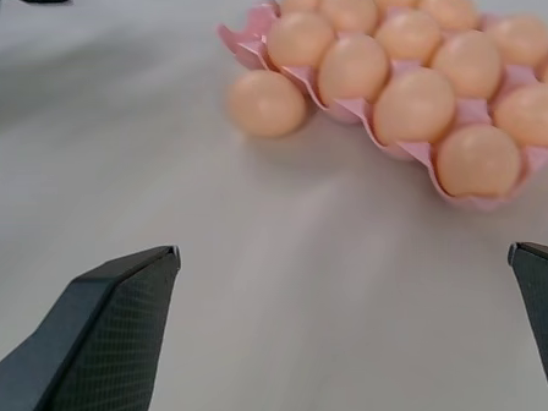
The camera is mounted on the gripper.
(1) Tell me the width of the matching peach-orange egg near x=478, y=160 in the real world.
Solution: 40 millimetres wide.
(2) What is the direct line distance between the matching peach-orange egg near x=478, y=160 and the pink egg carton near x=247, y=43?
Solution: Straight line: 153 millimetres.
(3) Of the matching peach-orange egg near x=478, y=160 and the pink egg carton, which one is farther from the camera?
Solution: The pink egg carton is the farther one.
